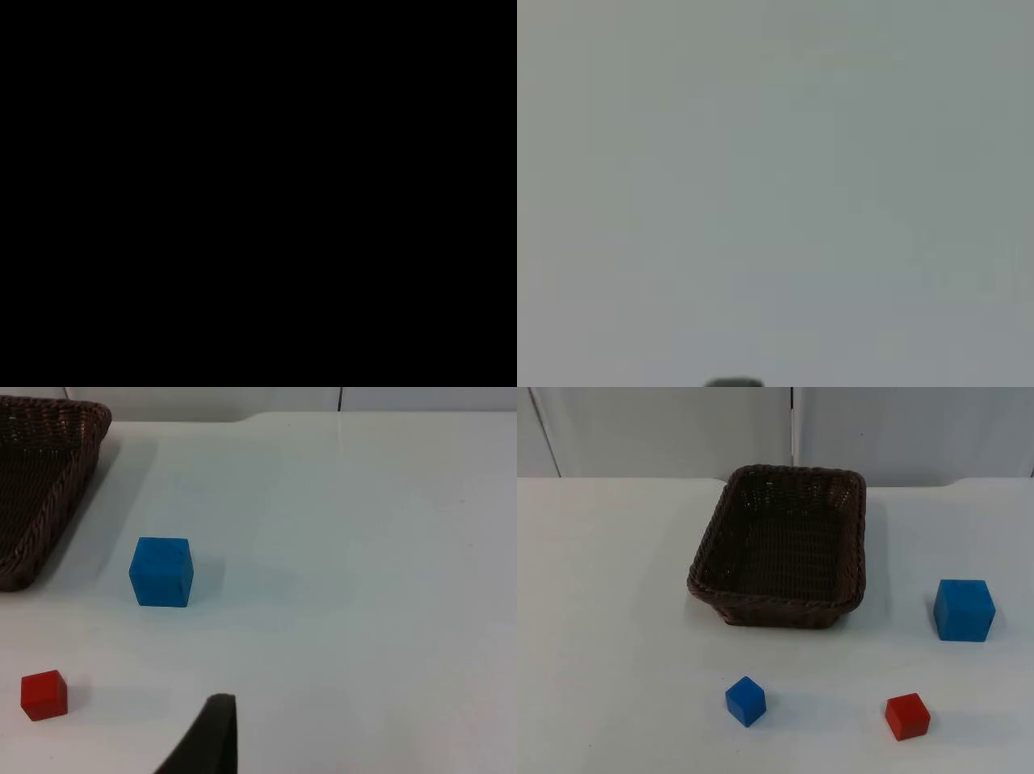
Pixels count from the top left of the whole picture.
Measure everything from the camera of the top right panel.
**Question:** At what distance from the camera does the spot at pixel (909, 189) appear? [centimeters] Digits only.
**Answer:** 49.7

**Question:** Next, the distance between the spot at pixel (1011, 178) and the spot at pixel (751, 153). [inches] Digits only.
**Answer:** 4.7

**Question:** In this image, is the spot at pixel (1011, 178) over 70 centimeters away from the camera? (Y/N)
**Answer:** N

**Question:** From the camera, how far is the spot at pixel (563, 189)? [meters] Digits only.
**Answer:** 0.502

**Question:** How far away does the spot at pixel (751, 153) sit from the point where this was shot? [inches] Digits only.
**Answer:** 20.2

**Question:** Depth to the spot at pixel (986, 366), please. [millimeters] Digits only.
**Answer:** 442

